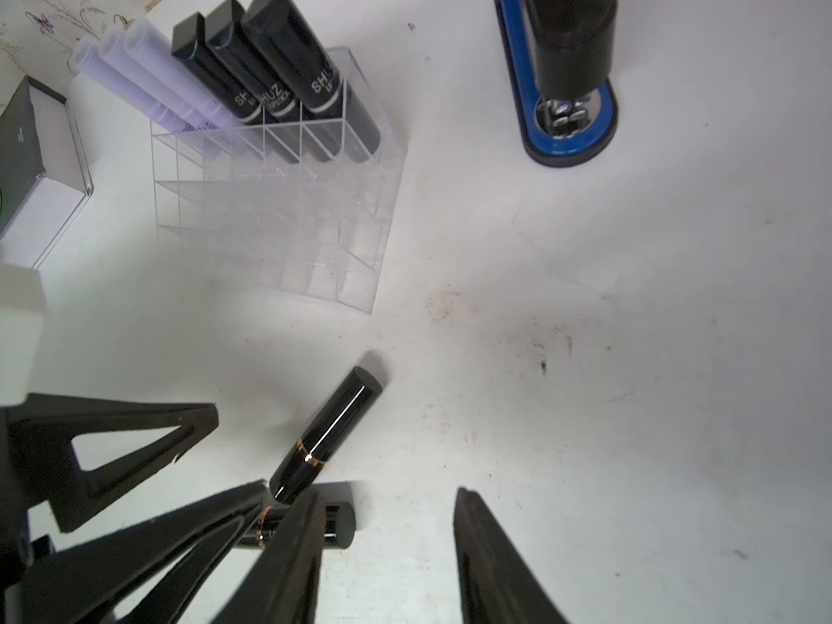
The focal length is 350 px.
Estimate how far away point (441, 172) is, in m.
0.200
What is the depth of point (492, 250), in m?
0.181
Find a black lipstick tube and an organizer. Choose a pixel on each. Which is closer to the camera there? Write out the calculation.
Black lipstick tube: at (273, 22), depth ≈ 12.4 cm
Organizer: at (283, 232), depth ≈ 24.0 cm
Depths: 12.4 < 24.0
Answer: black lipstick tube
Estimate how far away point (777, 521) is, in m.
0.123
